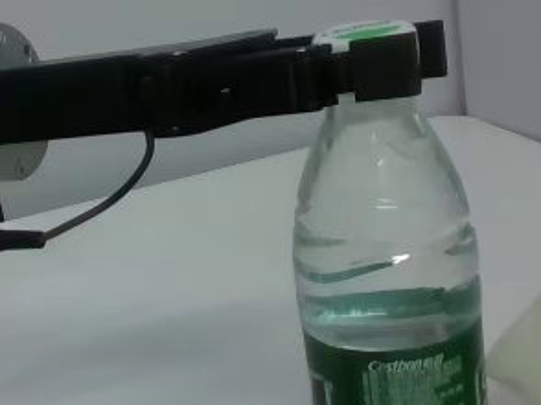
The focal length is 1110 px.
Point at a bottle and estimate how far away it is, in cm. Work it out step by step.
Position in the image: (387, 256)
Edges: (305, 335), (479, 317)
Span in pixels = √((479 − 305)² + (335 − 317)²) = 175 px
True span ≈ 5.6 cm
Depth = focal length × true span ÷ span in pixels = 1110 × 5.6 ÷ 175 = 35.5 cm
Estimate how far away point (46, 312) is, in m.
0.615
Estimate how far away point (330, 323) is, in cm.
35.5
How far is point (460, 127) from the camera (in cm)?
81.6
